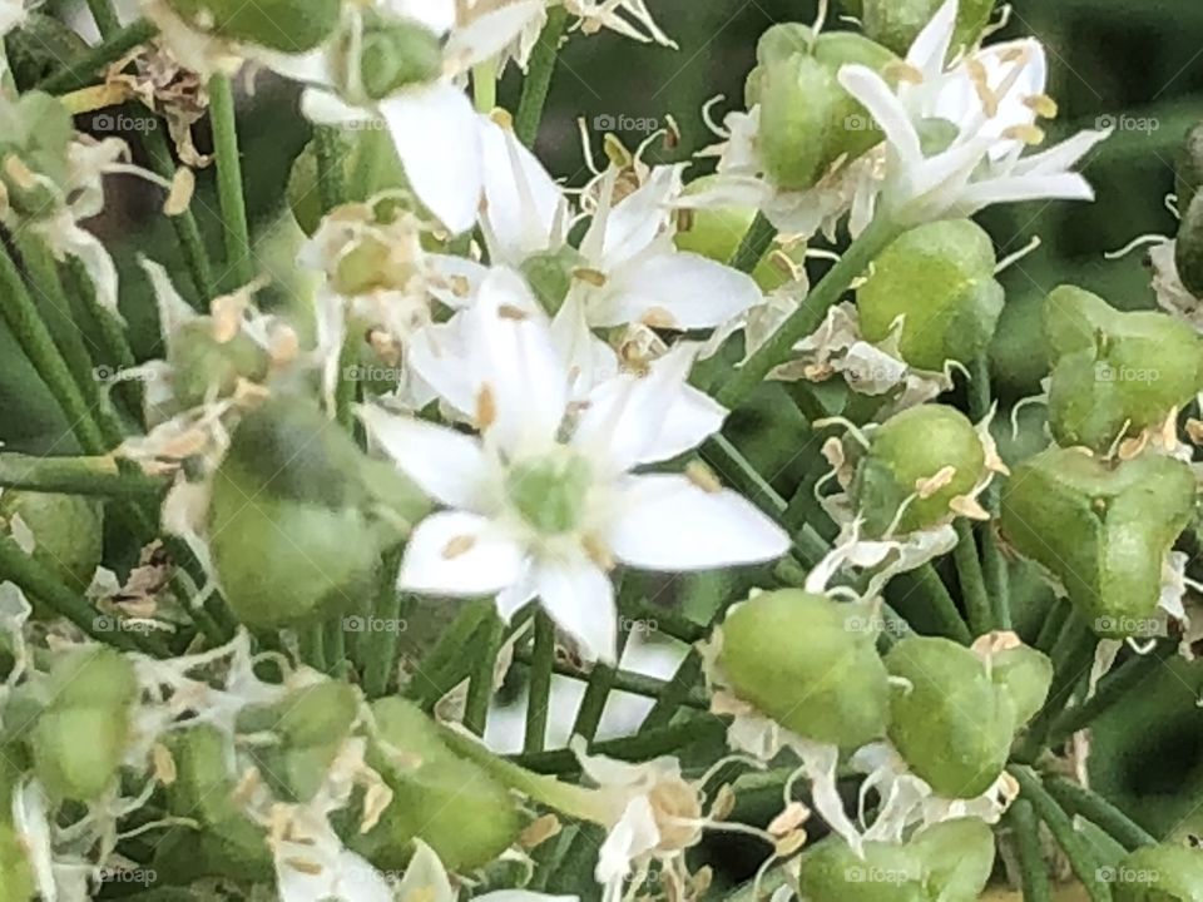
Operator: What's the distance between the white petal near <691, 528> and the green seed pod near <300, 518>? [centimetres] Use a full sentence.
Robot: The Euclidean distance from the white petal near <691, 528> to the green seed pod near <300, 518> measures 1.2 cm.
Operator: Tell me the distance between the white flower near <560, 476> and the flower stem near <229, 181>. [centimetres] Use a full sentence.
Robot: The direct distance between the white flower near <560, 476> and the flower stem near <229, 181> works out to 1.3 cm.
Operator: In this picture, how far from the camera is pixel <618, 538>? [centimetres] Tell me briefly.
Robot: From the lens, pixel <618, 538> is about 8.0 cm away.
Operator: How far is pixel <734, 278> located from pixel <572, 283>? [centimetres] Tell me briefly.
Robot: The distance of pixel <734, 278> from pixel <572, 283> is about 0.6 cm.
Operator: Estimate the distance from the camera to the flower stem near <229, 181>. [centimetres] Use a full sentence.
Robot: From the lens, the flower stem near <229, 181> is about 7.9 cm away.
